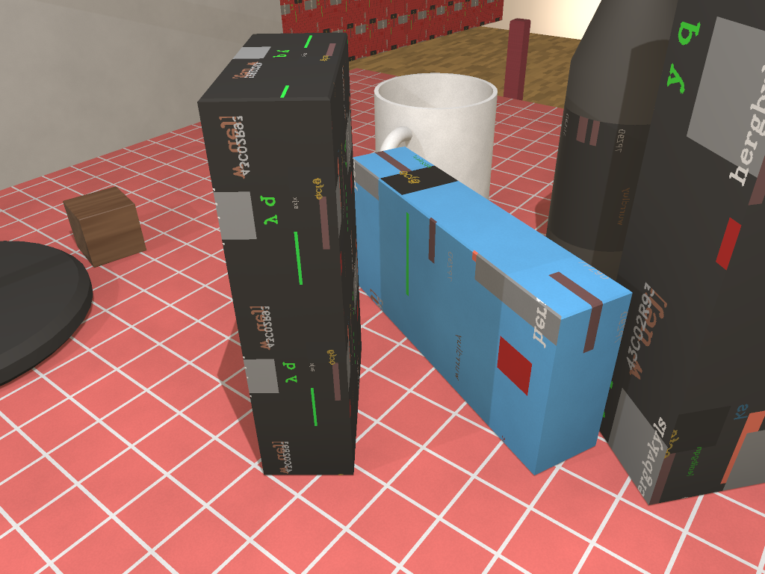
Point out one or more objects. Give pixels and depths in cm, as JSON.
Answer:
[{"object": "box", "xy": [490, 305], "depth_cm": 27.7}]

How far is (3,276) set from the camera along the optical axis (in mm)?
398

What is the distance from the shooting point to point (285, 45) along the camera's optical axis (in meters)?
0.25

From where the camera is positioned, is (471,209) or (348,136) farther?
(471,209)

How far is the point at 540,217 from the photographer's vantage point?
489mm

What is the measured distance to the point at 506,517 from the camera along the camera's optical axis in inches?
10.48

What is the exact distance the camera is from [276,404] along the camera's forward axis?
262mm

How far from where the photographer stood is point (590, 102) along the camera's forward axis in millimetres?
330

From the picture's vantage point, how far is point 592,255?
37.1cm

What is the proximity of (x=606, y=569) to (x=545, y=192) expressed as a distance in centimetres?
34.1

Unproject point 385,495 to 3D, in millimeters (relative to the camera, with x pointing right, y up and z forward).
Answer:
(1, -91, 276)

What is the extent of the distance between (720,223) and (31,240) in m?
0.46

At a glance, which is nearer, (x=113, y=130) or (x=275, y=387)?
(x=275, y=387)

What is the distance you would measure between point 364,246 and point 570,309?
0.17 meters

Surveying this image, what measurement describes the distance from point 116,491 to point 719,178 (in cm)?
26.9

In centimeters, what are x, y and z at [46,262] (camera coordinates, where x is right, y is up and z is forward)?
(-21.7, 1.6, 41.1)

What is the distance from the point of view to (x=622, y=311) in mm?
253

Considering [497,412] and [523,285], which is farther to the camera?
[497,412]
